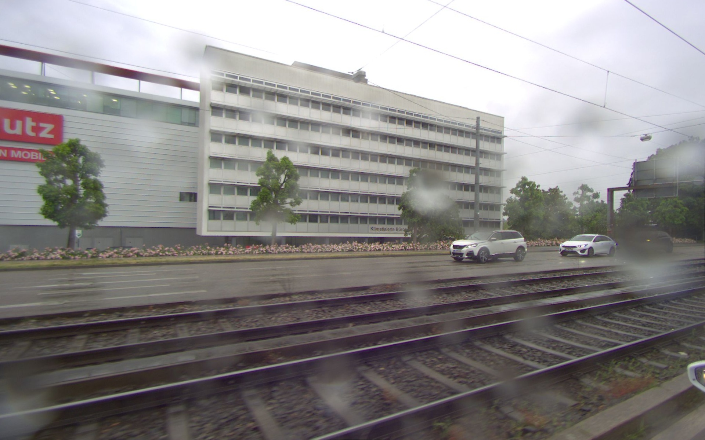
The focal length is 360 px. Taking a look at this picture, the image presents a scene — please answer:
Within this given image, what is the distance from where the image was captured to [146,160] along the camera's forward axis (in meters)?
59.9

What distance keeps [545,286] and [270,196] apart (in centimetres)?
1875

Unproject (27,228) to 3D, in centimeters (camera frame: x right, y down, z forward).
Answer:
(-4800, 82, 5293)

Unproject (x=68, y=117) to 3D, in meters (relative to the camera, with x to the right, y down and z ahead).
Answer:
(-43.61, -15.41, 54.94)

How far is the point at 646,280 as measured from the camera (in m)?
10.1

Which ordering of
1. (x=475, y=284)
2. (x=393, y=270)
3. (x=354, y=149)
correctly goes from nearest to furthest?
(x=475, y=284) → (x=393, y=270) → (x=354, y=149)

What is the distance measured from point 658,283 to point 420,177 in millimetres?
21634

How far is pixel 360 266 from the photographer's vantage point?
14099 millimetres

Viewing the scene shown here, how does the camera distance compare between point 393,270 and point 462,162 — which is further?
point 462,162

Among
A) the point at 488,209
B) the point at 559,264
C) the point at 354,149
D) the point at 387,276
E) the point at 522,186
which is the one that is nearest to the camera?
the point at 387,276

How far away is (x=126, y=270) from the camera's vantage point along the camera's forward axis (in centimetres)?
1244

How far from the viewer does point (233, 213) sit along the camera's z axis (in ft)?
166

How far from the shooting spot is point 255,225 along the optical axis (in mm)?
51934

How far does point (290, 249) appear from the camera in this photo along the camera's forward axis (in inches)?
994

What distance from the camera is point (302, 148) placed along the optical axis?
5526cm

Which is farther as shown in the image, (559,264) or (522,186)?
(522,186)

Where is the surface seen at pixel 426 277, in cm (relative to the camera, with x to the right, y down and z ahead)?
(210, 156, 1071)

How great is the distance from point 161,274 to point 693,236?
239 feet

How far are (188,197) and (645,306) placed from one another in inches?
2598

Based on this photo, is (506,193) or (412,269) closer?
(412,269)

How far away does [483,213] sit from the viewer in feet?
244

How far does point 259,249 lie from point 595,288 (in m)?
19.8

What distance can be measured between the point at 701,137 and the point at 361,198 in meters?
56.0
